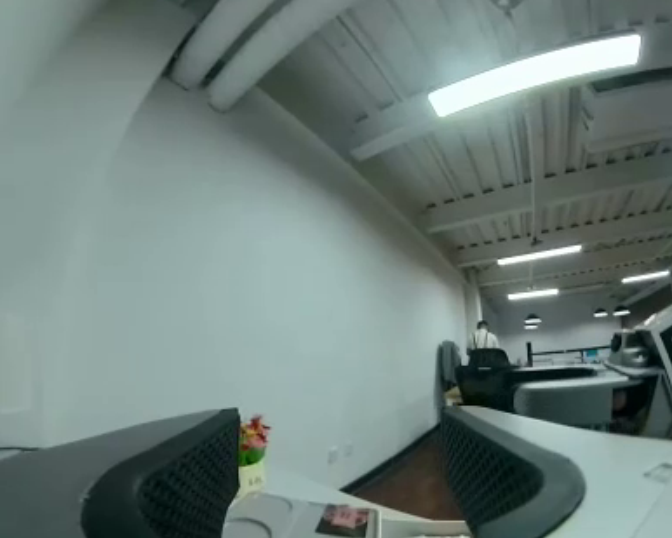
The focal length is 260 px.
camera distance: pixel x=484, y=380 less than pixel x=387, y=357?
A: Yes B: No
A
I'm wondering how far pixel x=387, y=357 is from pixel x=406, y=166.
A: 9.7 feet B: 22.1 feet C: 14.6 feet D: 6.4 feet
D
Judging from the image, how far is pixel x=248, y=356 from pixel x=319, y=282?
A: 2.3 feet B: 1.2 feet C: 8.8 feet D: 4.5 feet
A
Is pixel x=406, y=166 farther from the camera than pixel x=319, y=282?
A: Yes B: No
A
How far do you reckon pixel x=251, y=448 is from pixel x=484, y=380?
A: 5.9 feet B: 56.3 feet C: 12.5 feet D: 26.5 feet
A
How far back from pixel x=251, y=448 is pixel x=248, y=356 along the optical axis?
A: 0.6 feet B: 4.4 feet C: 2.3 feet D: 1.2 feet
C
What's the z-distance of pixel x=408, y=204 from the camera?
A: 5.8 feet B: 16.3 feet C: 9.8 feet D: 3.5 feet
C
